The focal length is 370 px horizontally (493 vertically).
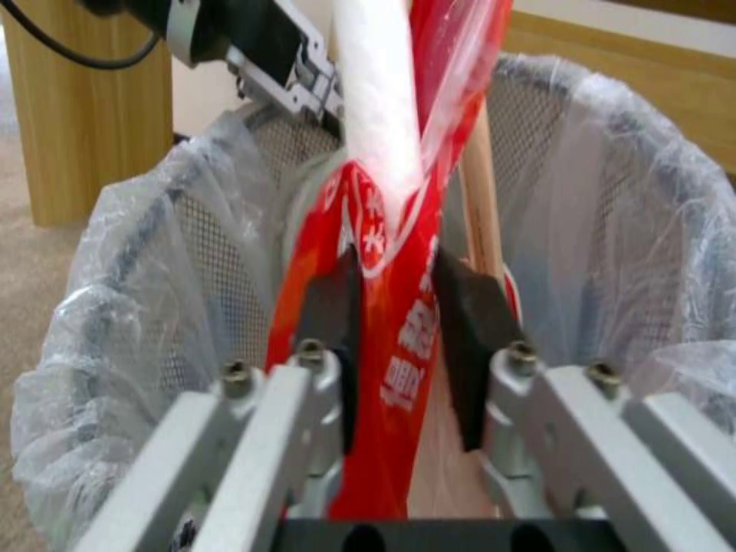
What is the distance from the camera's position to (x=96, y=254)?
15.6 cm

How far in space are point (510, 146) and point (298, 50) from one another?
0.386ft

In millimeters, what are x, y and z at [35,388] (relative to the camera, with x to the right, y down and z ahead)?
(-117, 30, 132)

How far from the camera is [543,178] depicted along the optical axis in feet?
0.597

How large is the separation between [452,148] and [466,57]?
22mm

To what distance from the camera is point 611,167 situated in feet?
0.499

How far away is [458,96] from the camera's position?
0.125 m

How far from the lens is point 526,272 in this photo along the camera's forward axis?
0.199 meters

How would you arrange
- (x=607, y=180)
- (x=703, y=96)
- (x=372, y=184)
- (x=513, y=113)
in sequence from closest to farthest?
1. (x=372, y=184)
2. (x=607, y=180)
3. (x=513, y=113)
4. (x=703, y=96)

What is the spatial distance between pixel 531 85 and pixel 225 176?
15.7 centimetres

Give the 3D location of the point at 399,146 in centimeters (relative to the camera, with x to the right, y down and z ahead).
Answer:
(1.1, -3.2, 12.3)

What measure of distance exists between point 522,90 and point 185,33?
16.6cm

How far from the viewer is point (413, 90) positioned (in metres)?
0.125

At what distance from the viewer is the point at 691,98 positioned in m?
0.441

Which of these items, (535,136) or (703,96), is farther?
(703,96)

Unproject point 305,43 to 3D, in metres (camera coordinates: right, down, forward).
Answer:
(-0.032, -0.092, 0.196)

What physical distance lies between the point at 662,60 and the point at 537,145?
0.400 m

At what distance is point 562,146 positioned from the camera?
0.171 meters

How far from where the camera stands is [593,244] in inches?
6.42

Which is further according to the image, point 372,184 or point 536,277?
point 536,277

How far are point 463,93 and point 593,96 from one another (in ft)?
0.239

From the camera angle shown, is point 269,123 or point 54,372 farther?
point 269,123

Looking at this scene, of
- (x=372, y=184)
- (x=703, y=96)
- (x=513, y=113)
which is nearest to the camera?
(x=372, y=184)
